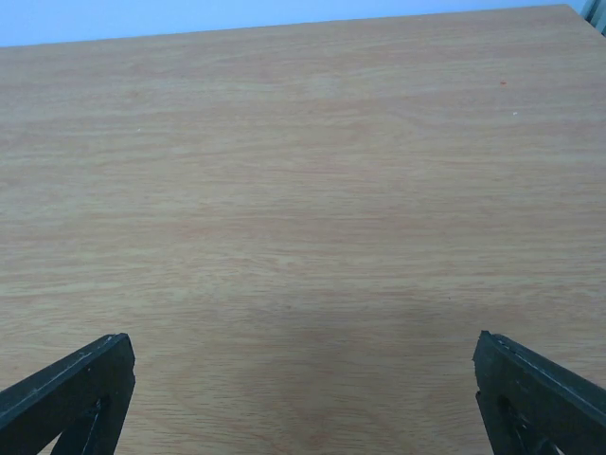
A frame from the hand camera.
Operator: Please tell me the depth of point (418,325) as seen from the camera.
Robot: About 167 millimetres.
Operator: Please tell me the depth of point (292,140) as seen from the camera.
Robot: About 260 millimetres.
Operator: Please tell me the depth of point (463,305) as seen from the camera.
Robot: About 172 millimetres.
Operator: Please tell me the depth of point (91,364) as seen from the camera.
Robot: About 78 millimetres.
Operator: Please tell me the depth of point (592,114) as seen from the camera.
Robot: About 257 millimetres.
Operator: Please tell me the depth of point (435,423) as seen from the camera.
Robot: About 141 millimetres.
